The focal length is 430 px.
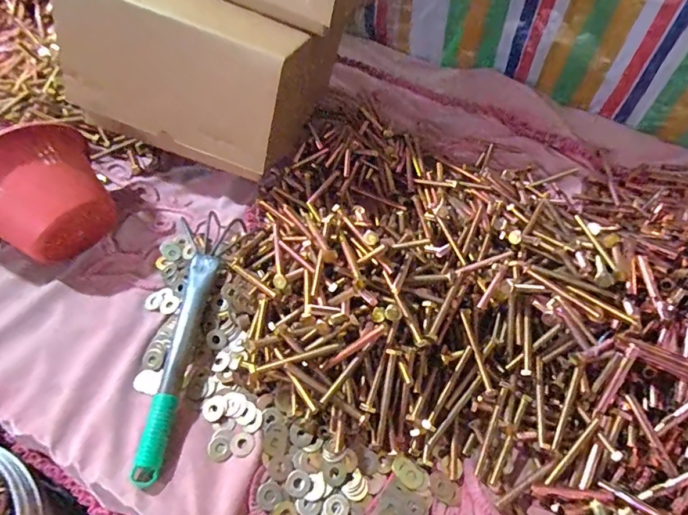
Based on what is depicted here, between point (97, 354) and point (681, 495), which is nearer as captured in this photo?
point (681, 495)

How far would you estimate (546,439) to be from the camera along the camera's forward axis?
46.6 centimetres

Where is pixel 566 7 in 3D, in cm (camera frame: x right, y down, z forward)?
(42.5, -47.6, 82.2)

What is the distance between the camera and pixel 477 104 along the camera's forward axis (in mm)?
907

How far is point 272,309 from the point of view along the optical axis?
0.543 m

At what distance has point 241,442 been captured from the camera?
18.10 inches

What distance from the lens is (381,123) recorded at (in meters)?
0.825

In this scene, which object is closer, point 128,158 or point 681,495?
point 681,495

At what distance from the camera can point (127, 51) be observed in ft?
2.045

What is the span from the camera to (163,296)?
56.7cm

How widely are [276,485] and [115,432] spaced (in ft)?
0.603

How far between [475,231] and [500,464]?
301mm

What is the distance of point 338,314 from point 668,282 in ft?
1.241

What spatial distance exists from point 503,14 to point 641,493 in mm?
888

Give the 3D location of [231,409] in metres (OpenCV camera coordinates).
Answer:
(-0.126, 0.171, 0.481)

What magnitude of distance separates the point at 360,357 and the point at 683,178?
0.765m

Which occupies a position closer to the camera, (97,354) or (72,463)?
(72,463)

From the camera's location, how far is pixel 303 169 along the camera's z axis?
2.396ft

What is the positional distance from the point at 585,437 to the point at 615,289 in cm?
17.7

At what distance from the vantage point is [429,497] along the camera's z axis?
0.440m

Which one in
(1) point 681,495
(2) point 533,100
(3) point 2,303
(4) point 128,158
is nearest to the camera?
(1) point 681,495

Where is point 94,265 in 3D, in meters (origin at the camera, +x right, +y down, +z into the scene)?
(-0.343, 0.011, 0.594)

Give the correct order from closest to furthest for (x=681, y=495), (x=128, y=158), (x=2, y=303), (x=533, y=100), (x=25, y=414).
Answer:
(x=681, y=495) < (x=25, y=414) < (x=2, y=303) < (x=128, y=158) < (x=533, y=100)
